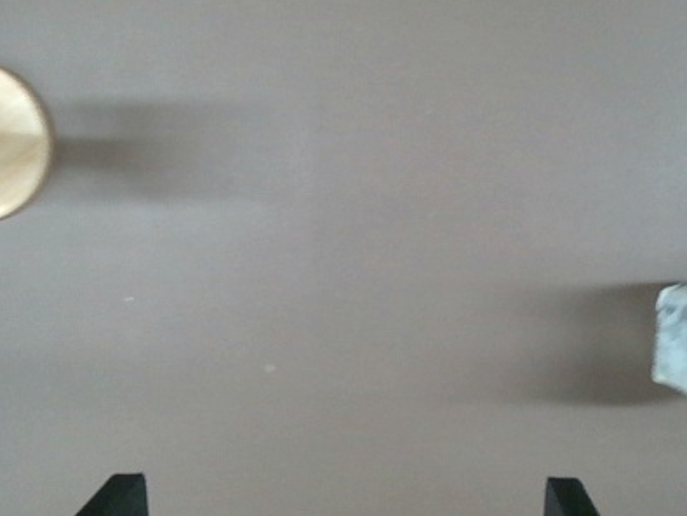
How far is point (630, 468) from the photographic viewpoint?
51.5 centimetres

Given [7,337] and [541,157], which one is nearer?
[541,157]

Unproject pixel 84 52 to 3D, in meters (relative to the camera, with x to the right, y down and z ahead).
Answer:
(-0.201, -0.159, 0.537)

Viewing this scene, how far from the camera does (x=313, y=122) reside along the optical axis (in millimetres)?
523

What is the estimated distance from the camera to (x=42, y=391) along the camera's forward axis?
0.56 metres

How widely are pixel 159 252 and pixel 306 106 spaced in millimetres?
163

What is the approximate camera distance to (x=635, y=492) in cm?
51.6

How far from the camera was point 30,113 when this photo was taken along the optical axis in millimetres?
535

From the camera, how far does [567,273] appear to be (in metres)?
0.51

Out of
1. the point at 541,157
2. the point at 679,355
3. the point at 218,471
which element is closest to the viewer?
the point at 679,355

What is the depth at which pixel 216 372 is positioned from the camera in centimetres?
54.1

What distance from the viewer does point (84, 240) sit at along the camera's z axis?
0.55 metres

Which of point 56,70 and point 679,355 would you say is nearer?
point 679,355

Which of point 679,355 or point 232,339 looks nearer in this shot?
point 679,355

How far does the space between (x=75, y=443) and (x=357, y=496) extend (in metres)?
0.23

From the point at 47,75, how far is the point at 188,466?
32.8cm

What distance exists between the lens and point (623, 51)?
498 millimetres

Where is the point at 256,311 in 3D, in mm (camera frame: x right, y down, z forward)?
(-68, 42, 536)

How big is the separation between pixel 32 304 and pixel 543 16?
1.507ft

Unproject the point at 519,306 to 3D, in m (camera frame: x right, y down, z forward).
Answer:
(0.137, 0.038, 0.516)

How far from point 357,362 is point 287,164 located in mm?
164

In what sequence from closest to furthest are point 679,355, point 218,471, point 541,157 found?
point 679,355 → point 541,157 → point 218,471

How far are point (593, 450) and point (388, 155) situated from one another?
0.28 metres
